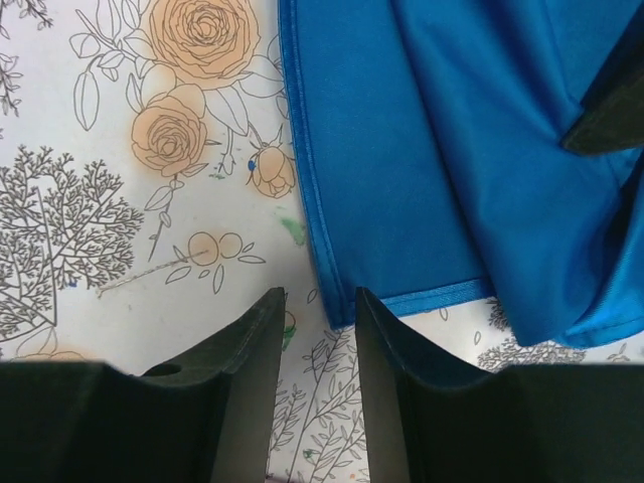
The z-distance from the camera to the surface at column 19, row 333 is 6 in.
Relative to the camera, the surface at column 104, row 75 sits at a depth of 5 in.
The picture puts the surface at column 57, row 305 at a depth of 6 in.
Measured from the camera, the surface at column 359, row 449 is 6 in away.
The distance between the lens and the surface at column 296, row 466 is 6 in.
